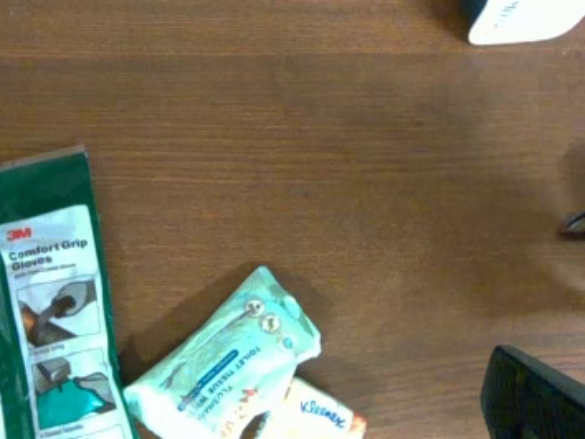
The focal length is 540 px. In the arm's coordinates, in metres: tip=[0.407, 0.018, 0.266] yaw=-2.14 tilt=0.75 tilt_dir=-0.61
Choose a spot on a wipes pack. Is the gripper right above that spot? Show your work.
Wipes pack: pixel (218, 380)
Where the gripper would land: (202, 360)
Gap right in the picture: about 0.010 m
Gap up in the picture: about -0.010 m
Picture right, in the arm's axes = (cos(yaw), sin(yaw)) = (cos(-2.14), sin(-2.14)) = (-0.539, -0.842)
Picture up, in the arm's axes = (-sin(yaw), cos(yaw)) = (0.842, -0.539)
Move = gap right * picture right + gap up * picture up = 0.010 * (-0.539, -0.842) + (-0.010) * (0.842, -0.539) = (-0.014, -0.003) m
New position = tip + move = (0.407, 0.018) + (-0.014, -0.003) = (0.393, 0.015) m
Length of the move = sqrt((-0.014)^2 + (-0.003)^2) = 0.014 m
Lined up (within 0.02 m)? 0.014 < 0.02, so yes
